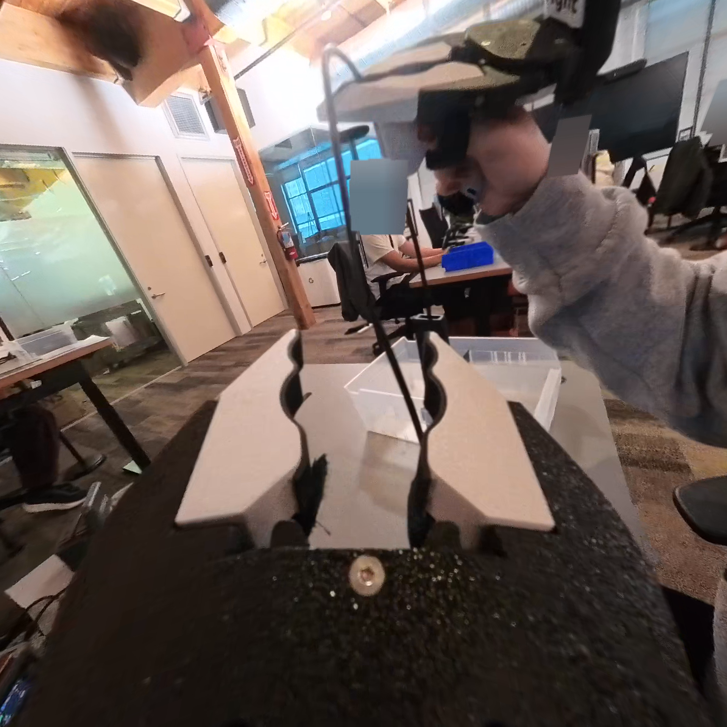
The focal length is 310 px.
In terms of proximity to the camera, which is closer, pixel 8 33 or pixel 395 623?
pixel 395 623

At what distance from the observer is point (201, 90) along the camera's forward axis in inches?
162.10

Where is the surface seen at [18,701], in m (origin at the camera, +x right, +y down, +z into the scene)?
(-0.326, 0.319, 0.288)

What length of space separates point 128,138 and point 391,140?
15.722 ft

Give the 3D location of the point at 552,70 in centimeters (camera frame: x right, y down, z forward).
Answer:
(11.6, -17.9, 18.6)

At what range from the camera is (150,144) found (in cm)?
361.2

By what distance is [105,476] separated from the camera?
2.013m

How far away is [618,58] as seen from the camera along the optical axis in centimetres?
414.1

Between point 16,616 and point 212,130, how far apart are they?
5.608m

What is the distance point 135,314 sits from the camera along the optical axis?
3.594 meters

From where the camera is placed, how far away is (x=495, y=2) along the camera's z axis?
3527mm

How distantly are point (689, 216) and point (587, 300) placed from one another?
4607 millimetres

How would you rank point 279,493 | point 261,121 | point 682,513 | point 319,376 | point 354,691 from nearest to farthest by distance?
point 354,691
point 279,493
point 682,513
point 319,376
point 261,121

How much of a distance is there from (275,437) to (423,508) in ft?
1.204

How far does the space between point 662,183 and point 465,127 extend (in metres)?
4.697

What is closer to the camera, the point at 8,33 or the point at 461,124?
the point at 461,124

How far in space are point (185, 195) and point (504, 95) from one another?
16.161ft

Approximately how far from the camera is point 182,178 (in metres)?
3.943

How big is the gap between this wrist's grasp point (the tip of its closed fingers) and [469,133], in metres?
0.163

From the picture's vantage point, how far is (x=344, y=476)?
479 millimetres

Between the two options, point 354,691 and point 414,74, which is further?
point 414,74

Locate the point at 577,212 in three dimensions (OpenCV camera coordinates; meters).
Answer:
(0.174, -0.123, 0.248)

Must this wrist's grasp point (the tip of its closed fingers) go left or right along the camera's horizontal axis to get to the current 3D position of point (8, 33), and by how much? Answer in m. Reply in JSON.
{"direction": "left", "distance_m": 3.014}

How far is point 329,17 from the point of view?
3.880 m

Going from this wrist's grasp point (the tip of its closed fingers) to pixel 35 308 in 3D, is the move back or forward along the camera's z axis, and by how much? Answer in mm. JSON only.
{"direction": "forward", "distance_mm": 2680}

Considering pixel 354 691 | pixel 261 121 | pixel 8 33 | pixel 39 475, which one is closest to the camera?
pixel 354 691

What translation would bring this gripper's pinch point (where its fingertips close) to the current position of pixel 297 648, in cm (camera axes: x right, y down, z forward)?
(-0.9, 5.5, -11.0)
